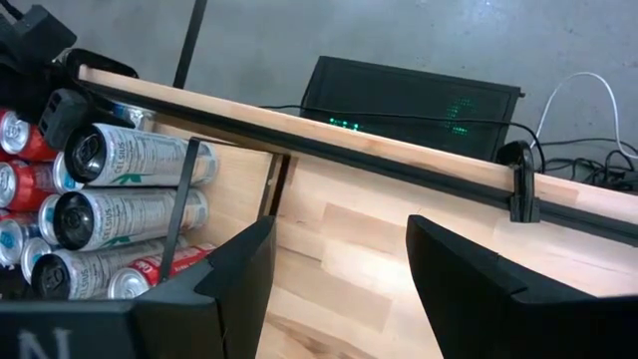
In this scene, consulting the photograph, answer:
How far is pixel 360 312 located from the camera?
40.0cm

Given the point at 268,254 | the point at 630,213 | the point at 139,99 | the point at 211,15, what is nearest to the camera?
the point at 268,254

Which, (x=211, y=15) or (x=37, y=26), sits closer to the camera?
(x=37, y=26)

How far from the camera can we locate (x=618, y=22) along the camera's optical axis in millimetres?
962

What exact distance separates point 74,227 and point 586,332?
14.27 inches

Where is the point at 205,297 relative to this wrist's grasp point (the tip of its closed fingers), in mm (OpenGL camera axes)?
(-30, -2, 52)

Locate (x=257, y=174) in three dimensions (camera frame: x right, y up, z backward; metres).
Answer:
(-0.073, 0.007, -0.406)

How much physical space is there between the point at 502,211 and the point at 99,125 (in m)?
0.411

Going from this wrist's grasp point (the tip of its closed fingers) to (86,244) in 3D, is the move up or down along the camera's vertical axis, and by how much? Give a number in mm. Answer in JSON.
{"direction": "down", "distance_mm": 41}

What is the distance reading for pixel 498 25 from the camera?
3.542ft

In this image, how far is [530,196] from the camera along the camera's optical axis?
31.2 cm

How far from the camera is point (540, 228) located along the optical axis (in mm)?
333

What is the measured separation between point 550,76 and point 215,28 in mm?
1365

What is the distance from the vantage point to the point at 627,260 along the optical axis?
30.7 centimetres

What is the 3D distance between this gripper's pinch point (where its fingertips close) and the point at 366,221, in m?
0.298

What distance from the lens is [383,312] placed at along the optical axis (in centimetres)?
39.0

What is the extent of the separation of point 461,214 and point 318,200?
172 millimetres

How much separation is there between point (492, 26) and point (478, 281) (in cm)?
128.5

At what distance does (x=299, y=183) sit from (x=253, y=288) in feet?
1.173

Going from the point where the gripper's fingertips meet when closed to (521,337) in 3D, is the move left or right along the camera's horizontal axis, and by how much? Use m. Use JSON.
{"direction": "right", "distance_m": 0.025}

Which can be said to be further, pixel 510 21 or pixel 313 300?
pixel 510 21

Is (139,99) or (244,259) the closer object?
(244,259)

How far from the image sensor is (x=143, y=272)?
1.033 ft

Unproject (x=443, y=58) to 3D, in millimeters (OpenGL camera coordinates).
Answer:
(451, 431, -1143)

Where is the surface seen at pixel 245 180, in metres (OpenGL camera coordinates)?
(-0.089, -0.002, -0.412)

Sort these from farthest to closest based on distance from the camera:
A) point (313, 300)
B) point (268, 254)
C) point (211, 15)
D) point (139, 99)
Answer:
point (211, 15), point (139, 99), point (313, 300), point (268, 254)

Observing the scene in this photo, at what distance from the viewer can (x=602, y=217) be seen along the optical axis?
30.5 centimetres
